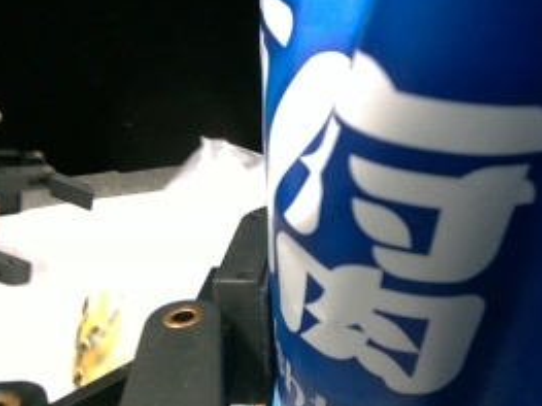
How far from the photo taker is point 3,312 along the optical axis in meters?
0.410

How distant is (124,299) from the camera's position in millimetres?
359

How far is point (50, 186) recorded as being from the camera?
42.1cm

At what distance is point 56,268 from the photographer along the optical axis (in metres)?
0.447

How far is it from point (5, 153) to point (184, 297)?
19.6cm

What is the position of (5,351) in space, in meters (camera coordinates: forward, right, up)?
(0.383, -0.210, -0.118)

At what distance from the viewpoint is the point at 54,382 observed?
14.46 inches

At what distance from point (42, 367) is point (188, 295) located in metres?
0.122

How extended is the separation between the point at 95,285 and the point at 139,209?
0.104 metres

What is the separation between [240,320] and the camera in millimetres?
80

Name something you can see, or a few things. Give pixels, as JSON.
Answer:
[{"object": "pouch", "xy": [510, 215]}]

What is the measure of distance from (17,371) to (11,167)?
166mm

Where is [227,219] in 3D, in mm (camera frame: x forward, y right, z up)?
(450, -41, -16)

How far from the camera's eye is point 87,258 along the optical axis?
45.8cm

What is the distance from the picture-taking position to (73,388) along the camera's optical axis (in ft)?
1.193
